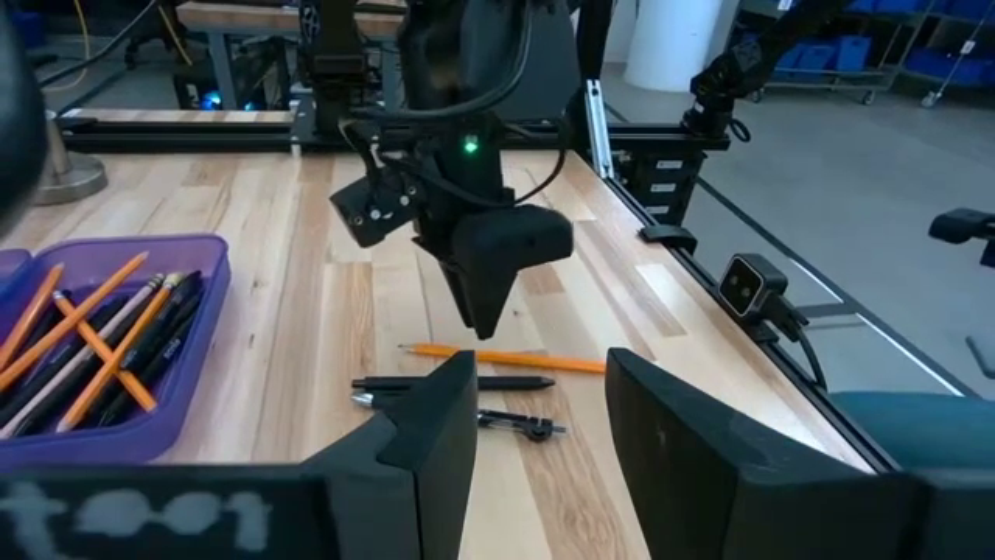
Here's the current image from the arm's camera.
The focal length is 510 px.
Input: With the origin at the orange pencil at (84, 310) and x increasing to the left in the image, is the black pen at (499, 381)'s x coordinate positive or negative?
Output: negative
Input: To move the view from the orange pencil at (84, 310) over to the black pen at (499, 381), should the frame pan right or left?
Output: right
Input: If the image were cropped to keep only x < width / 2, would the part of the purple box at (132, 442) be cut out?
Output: no
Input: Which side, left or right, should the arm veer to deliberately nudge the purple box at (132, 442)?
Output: left
